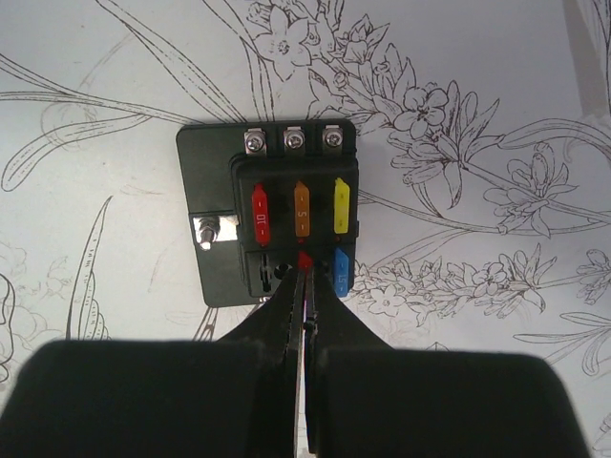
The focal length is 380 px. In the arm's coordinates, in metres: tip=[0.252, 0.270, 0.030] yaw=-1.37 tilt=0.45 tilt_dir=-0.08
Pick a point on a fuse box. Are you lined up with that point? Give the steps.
Fuse box: at (277, 215)
Where the gripper would land: (288, 242)
Gap right in the picture ~ -0.005 m
Gap up in the picture ~ 0.024 m
Picture right, in the arm's axes = (cos(yaw), sin(yaw)) = (cos(-1.37), sin(-1.37)) = (0.199, -0.980)
Picture up, in the arm's axes = (-sin(yaw), cos(yaw)) = (0.980, 0.199)
Move = gap right * picture right + gap up * picture up = -0.005 * (0.199, -0.980) + 0.024 * (0.980, 0.199) = (0.023, 0.010) m
Target = tip + move = (0.252, 0.270) + (0.023, 0.010) = (0.275, 0.280) m
Distance to move = sqrt(0.023**2 + 0.010**2) = 0.025 m
Lined up (within 0.02 m)? 0.025 >= 0.02, so no
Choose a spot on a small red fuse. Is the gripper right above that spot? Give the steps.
Small red fuse: at (305, 256)
Where the gripper would land: (288, 242)
Gap right in the picture ~ 0.005 m
Gap up in the picture ~ 0.006 m (measured parallel to the ground, though from here the point appears below the landing spot)
Picture right, in the arm's axes = (cos(yaw), sin(yaw)) = (cos(-1.37), sin(-1.37)) = (0.199, -0.980)
Picture up, in the arm's axes = (-sin(yaw), cos(yaw)) = (0.980, 0.199)
Move = gap right * picture right + gap up * picture up = 0.005 * (0.199, -0.980) + 0.006 * (0.980, 0.199) = (0.007, -0.004) m
Target = tip + move = (0.252, 0.270) + (0.007, -0.004) = (0.259, 0.266) m
Distance to move = sqrt(0.007**2 + (-0.004)**2) = 0.008 m
Lined up (within 0.02 m)? 0.008 < 0.02, so yes
